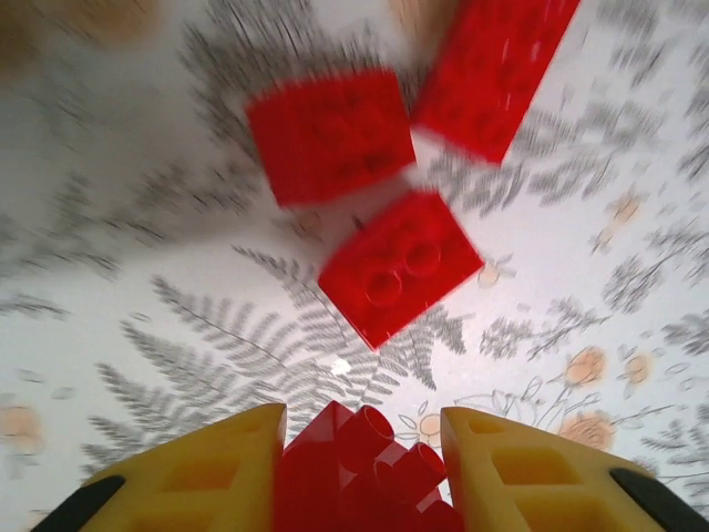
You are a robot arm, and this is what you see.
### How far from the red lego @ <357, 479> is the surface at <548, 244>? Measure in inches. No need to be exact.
Looks like 5 inches.

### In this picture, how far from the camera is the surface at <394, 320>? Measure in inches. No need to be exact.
Its depth is about 6 inches.

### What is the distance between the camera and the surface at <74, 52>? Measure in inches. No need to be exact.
5 inches from the camera.

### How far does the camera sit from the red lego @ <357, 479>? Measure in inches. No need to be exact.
Roughly 3 inches from the viewpoint.

